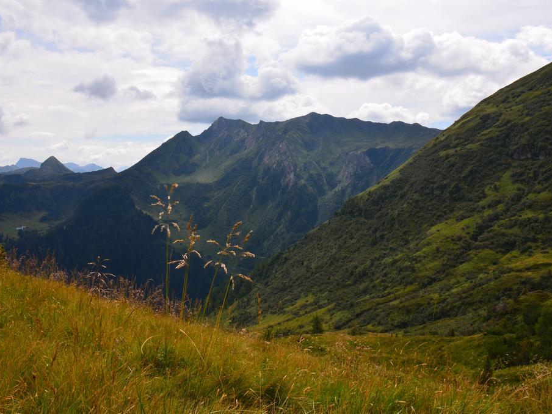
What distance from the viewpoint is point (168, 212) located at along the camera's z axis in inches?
202

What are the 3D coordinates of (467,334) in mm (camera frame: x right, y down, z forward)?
(38222, 25445, 67534)

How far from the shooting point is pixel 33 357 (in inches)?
123

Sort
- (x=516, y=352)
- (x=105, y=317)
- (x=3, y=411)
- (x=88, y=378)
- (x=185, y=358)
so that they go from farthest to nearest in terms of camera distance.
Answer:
1. (x=516, y=352)
2. (x=105, y=317)
3. (x=185, y=358)
4. (x=88, y=378)
5. (x=3, y=411)

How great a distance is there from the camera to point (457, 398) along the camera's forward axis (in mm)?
3678

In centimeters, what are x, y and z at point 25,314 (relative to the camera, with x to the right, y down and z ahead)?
(-351, 150, 476)

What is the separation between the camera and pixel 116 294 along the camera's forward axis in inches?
267

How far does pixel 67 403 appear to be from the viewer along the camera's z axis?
2451 mm

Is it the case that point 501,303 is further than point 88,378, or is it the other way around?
point 501,303

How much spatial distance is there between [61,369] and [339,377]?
9.73ft

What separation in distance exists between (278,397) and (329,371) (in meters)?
1.09

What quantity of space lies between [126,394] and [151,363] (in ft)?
2.88

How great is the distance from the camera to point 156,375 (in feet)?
11.3

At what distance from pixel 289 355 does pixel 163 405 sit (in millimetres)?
2319

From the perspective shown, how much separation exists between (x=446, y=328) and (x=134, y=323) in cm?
8853

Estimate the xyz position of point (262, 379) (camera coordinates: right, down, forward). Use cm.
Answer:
(-15, 185, 363)

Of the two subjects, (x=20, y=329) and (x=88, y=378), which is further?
(x=20, y=329)

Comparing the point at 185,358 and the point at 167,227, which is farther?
the point at 167,227

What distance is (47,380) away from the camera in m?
2.57

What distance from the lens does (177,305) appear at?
666cm

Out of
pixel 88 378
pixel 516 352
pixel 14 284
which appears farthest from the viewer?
pixel 516 352

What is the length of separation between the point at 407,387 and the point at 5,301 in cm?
561

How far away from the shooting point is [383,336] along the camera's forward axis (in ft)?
211
